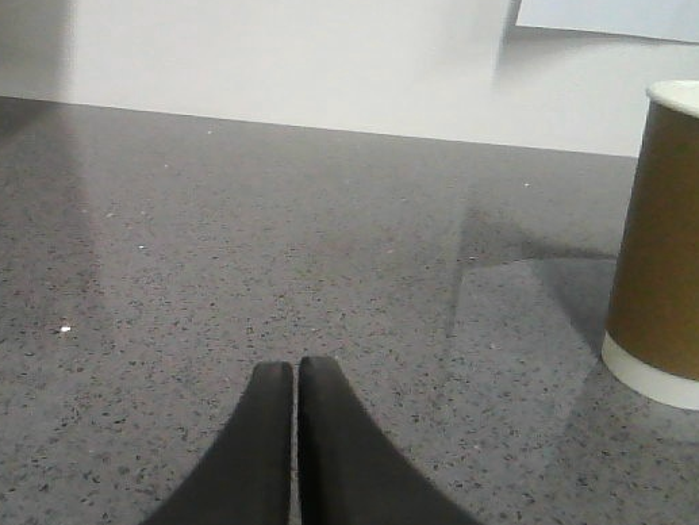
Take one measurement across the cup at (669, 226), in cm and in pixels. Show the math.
Physical span ≈ 14.1 cm
Edge pixels: (669, 81), (669, 403)
Span in the image = 403 - 81 = 322 px
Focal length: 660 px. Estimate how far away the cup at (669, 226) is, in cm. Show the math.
Depth = focal length × physical span / span in the image = 660 × 14.1 / 322 = 28.9 cm
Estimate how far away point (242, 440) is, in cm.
8.7
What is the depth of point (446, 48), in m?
0.630
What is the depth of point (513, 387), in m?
0.291
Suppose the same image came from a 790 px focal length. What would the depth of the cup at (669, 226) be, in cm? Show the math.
Depth = focal length × physical span / span in the image = 790 × 14.1 / 322 = 34.6 cm
